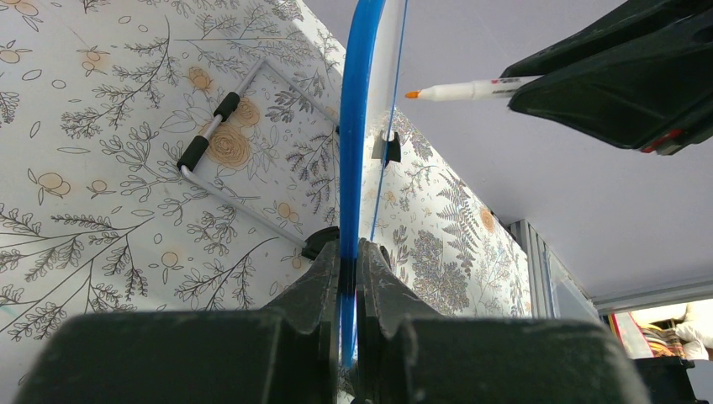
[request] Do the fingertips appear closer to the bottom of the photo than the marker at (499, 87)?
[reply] Yes.
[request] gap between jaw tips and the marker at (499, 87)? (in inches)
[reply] ~4.4in.
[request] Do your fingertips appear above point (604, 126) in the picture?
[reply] No.
